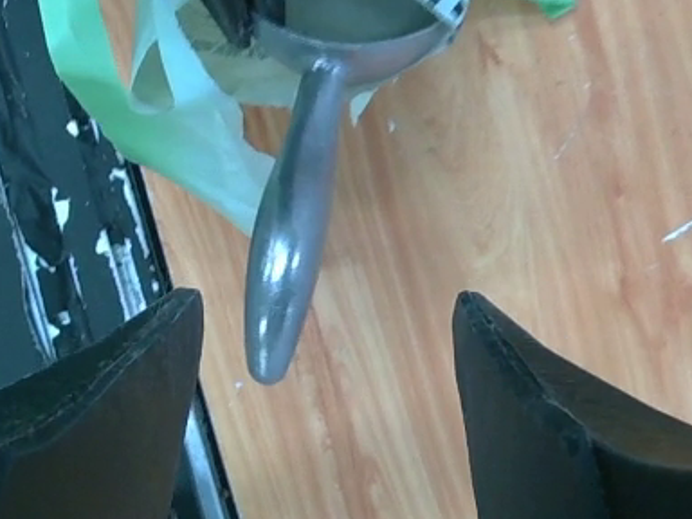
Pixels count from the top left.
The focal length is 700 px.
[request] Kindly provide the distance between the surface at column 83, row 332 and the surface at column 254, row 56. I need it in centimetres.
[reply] 21.5 centimetres
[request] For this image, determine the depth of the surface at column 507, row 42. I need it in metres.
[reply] 0.394 metres
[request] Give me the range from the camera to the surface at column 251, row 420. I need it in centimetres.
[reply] 38.8 centimetres
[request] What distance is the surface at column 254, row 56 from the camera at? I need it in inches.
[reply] 8.6 inches
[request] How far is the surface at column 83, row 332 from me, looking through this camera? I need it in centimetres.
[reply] 37.3 centimetres
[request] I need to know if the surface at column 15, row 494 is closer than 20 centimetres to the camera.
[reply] yes
